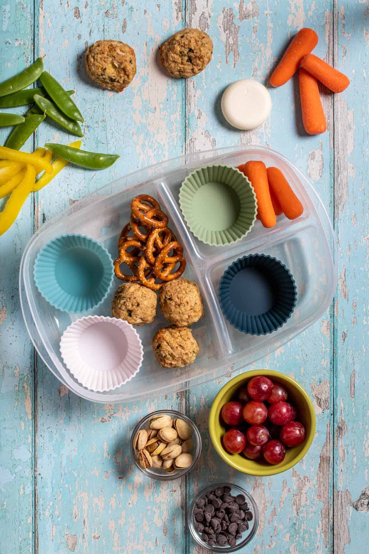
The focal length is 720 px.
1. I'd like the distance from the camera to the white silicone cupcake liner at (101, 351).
60.0 cm.
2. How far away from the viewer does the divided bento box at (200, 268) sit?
60.3 cm.
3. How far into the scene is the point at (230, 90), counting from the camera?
62.0 cm.
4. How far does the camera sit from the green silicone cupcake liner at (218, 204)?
60.7 cm.
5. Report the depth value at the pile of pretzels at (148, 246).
57.7 cm.
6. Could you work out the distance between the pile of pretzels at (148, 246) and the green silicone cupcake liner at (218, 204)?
7.5 cm.
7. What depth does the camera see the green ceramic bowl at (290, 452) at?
58.8 cm.
